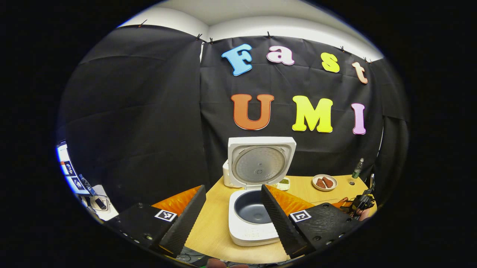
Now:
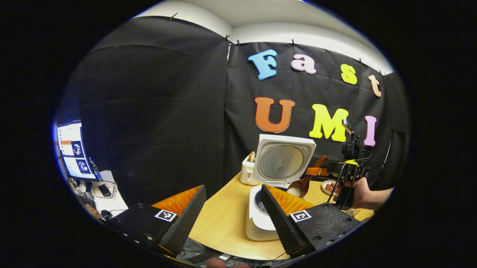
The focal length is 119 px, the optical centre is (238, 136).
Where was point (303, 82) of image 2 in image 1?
[281, 75]
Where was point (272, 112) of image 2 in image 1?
[251, 108]
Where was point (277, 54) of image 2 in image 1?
[251, 48]
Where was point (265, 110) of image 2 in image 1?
[243, 107]
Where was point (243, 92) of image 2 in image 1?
[219, 91]
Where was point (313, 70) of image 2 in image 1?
[291, 61]
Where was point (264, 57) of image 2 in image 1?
[238, 52]
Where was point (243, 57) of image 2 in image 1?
[216, 55]
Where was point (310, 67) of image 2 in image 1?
[288, 58]
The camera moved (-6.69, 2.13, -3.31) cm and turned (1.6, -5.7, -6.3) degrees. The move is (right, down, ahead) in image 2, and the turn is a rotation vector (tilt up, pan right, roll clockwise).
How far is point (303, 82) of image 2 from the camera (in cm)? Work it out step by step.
Same point in image 1: (281, 75)
Lens distortion: too large to triangulate
Depth by eye ~ 75.7 cm
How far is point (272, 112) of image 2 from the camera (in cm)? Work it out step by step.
Same point in image 1: (251, 108)
Lens distortion: small
Corrected for the turn = (251, 108) rotated by (-1.6, 5.7, 6.3) degrees = (266, 113)
Shift in x = 266 - 272 = -6 px, too small to triangulate
Depth by eye ~ 88.8 cm
